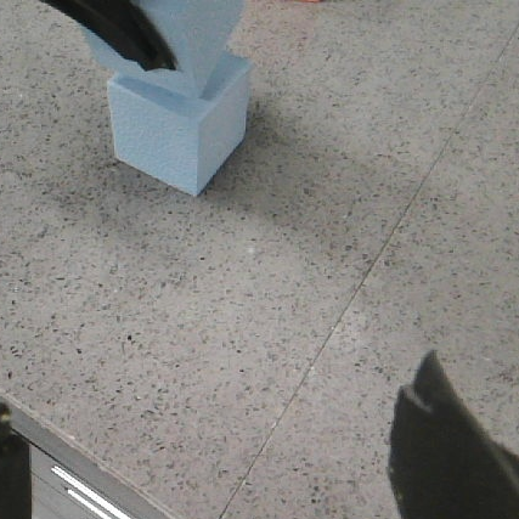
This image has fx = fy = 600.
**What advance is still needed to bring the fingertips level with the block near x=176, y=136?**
0.235m or so.

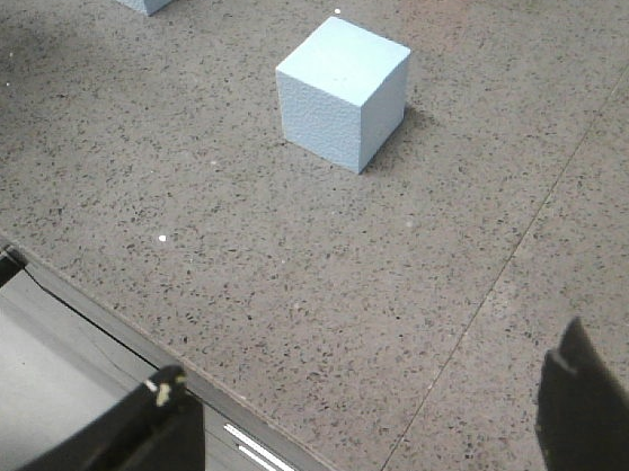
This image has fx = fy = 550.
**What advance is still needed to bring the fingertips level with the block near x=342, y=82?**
0.235m or so.

